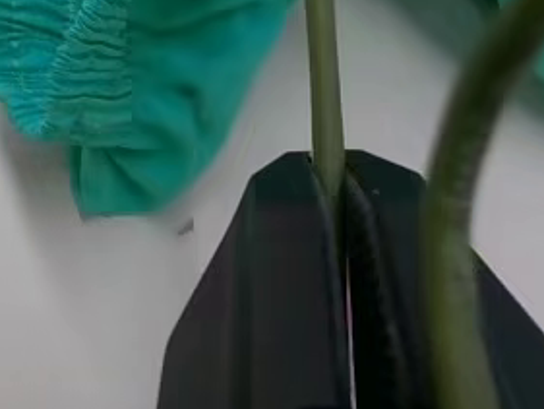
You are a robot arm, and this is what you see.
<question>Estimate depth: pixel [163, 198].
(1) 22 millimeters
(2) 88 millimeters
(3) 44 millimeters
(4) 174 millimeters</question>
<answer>4</answer>
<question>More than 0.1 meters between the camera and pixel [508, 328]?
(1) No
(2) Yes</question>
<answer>1</answer>
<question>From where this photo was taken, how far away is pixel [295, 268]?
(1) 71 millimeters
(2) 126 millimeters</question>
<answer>1</answer>
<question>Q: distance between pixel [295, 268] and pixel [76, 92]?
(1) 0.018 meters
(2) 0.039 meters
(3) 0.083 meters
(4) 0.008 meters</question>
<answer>3</answer>
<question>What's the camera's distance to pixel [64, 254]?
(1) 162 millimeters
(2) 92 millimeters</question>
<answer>1</answer>
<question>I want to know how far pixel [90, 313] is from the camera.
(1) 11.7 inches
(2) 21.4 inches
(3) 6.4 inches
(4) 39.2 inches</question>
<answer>3</answer>
